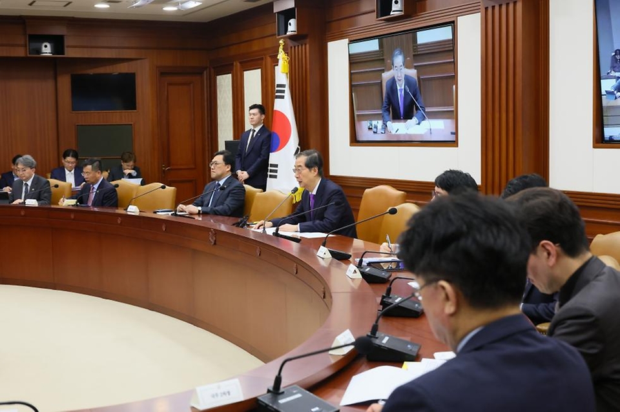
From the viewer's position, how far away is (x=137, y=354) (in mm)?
4434

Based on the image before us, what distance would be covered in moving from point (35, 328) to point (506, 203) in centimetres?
455

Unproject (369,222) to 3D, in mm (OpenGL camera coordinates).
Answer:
(399, -113, -5012)

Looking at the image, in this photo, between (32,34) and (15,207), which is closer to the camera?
(15,207)

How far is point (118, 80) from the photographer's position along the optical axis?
959 centimetres

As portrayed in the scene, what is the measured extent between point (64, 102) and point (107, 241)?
4.32 meters

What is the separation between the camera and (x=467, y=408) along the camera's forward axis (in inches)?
42.0

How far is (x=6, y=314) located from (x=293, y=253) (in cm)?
285

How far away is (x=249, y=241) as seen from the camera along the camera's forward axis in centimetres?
431

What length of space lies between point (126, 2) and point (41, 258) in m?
3.27

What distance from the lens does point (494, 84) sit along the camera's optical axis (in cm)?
552

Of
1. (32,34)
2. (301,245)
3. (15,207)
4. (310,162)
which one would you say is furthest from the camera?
(32,34)

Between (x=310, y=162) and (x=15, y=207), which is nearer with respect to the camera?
(x=310, y=162)

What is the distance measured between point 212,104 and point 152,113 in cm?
81

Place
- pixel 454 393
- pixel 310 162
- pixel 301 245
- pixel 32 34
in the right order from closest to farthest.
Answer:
1. pixel 454 393
2. pixel 301 245
3. pixel 310 162
4. pixel 32 34

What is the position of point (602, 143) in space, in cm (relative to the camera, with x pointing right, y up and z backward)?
(195, 42, -495)

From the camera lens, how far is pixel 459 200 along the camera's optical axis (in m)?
1.17

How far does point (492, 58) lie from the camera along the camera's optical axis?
5504 mm

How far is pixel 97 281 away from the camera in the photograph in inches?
236

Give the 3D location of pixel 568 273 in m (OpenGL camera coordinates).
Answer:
(0.61, -0.16, -1.75)

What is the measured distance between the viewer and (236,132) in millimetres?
9328

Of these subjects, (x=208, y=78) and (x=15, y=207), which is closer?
(x=15, y=207)

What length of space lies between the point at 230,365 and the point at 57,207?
2779 mm
